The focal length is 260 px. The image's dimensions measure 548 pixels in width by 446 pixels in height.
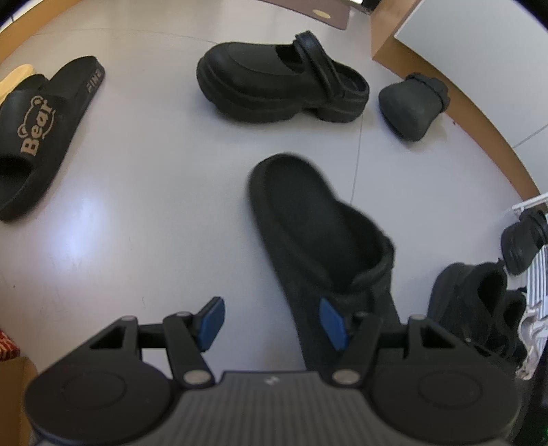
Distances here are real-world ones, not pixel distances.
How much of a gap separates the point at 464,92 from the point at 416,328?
673 millimetres

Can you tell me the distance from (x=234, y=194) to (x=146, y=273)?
126 millimetres

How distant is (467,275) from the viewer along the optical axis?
261mm

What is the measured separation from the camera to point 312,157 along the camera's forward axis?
316mm

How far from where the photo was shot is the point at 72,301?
193mm

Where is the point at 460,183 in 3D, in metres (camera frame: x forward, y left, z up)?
(0.420, -0.403, 0.126)

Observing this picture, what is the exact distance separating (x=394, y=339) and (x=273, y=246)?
14.7cm

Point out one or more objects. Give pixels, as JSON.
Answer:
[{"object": "black Bear slide", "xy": [37, 137]}, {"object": "white rack", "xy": [534, 202]}]

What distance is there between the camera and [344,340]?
0.328 feet

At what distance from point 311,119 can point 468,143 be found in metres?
0.52

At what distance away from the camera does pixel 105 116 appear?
0.25 metres

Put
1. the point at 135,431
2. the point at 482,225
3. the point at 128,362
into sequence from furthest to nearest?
the point at 482,225
the point at 128,362
the point at 135,431

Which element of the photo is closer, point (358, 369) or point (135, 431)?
point (135, 431)

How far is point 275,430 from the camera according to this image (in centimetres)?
4.2

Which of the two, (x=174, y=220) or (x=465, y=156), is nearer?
(x=174, y=220)

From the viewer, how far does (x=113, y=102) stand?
0.26 m

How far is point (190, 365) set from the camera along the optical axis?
0.217 ft

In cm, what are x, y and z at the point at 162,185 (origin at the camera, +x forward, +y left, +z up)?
(25.3, 11.8, 6.2)
